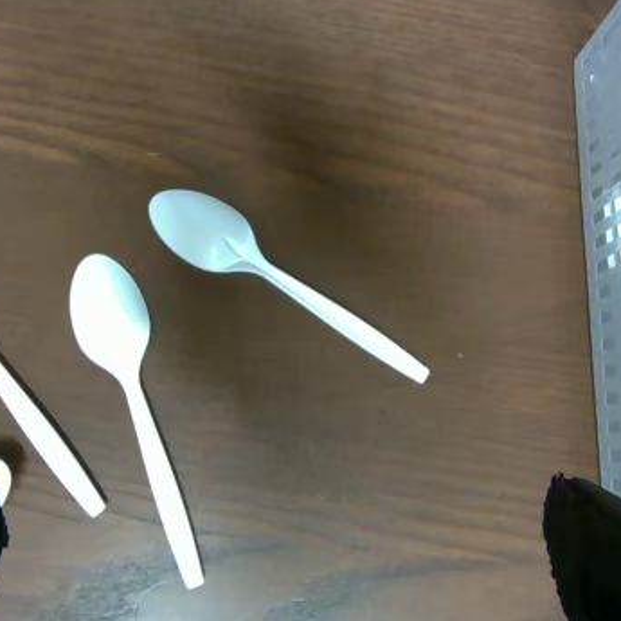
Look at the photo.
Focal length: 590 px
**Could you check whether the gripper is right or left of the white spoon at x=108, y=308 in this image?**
right

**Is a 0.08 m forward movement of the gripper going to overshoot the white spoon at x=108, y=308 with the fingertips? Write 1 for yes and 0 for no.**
0

